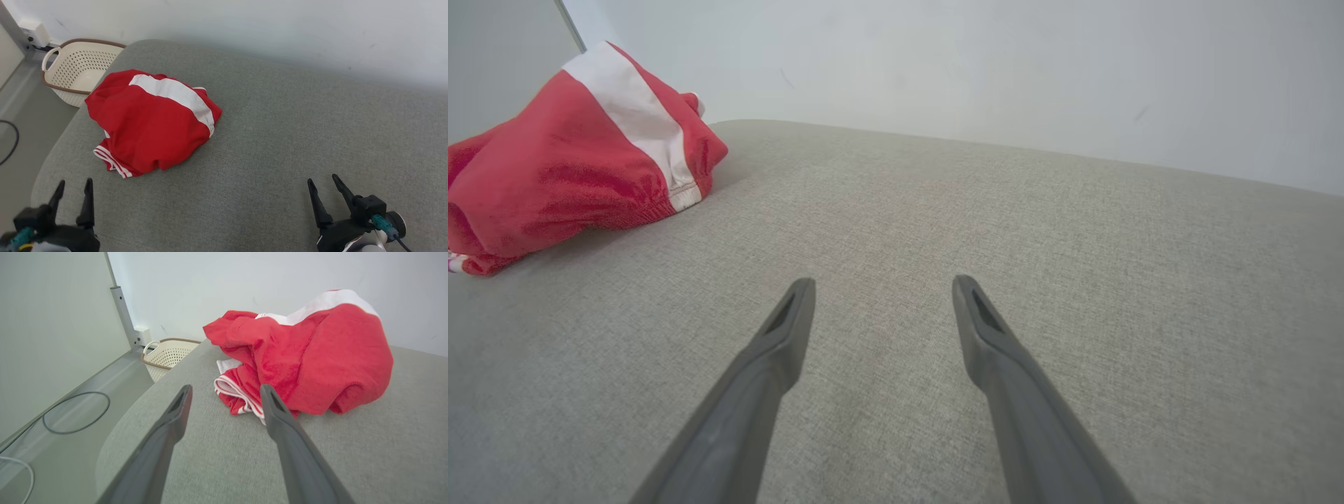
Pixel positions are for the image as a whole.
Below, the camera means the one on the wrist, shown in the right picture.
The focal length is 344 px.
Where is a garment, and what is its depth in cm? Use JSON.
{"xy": [567, 169], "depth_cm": 21.6}
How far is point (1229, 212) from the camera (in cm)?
20.5
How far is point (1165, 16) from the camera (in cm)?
33.8
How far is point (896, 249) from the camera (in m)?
0.210
